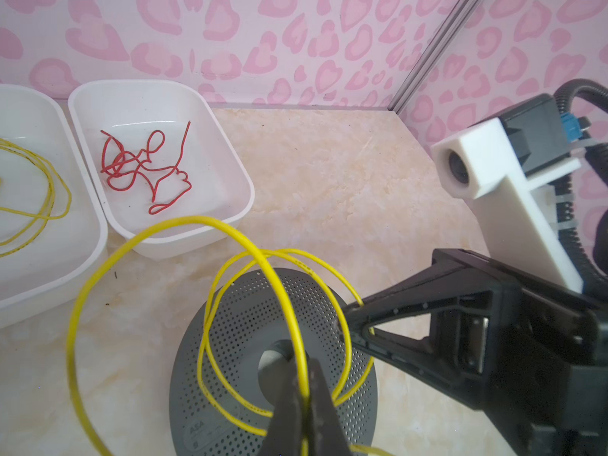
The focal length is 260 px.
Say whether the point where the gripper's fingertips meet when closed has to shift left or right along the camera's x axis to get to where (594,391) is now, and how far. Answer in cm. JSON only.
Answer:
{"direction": "right", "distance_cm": 11.3}

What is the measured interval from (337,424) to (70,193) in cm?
38.4

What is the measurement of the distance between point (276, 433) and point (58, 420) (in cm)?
28.0

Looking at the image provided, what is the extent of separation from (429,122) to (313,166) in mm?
459

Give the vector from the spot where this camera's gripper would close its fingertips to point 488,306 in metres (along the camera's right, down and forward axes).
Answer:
(0.090, -0.016, 0.028)

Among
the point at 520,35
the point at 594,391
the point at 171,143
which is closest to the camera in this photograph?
the point at 594,391

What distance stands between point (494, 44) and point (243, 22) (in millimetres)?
570

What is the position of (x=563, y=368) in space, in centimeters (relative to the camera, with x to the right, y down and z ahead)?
(10.3, 5.2, 10.1)

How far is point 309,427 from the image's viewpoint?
0.068 metres

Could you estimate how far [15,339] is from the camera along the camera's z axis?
23.2 cm

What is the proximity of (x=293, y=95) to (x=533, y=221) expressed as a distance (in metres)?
0.577

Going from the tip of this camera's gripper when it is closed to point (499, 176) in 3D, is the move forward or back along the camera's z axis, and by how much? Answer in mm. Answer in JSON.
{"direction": "forward", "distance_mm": 25}

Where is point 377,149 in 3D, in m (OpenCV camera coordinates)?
(0.181, -0.181, 0.628)

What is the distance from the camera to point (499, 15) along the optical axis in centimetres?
57.4

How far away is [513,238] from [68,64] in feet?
1.821

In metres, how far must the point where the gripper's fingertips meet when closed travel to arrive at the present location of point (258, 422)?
0.163

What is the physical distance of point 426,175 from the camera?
654 mm

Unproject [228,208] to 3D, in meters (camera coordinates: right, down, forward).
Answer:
(-0.112, -0.026, 0.376)

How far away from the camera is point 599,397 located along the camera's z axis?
99 mm

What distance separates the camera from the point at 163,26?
386 mm

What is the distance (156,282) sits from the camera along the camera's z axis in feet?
0.985

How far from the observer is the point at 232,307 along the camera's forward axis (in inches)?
9.93

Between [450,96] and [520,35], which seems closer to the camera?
[520,35]

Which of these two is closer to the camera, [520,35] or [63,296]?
[63,296]

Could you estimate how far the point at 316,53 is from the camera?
0.540 meters

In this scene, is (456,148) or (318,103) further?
(318,103)

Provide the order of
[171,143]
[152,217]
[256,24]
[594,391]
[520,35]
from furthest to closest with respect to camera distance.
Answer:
[520,35] > [256,24] > [171,143] > [152,217] > [594,391]
